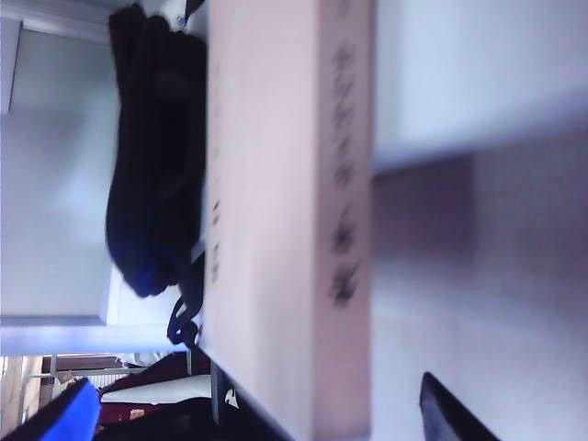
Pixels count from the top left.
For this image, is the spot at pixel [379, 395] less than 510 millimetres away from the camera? Yes.
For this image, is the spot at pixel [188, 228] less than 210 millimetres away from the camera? No.
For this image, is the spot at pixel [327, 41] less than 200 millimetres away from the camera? Yes.
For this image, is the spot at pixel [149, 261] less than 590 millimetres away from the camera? Yes.
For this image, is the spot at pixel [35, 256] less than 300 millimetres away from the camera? No.
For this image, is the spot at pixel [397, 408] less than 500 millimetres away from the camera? Yes.
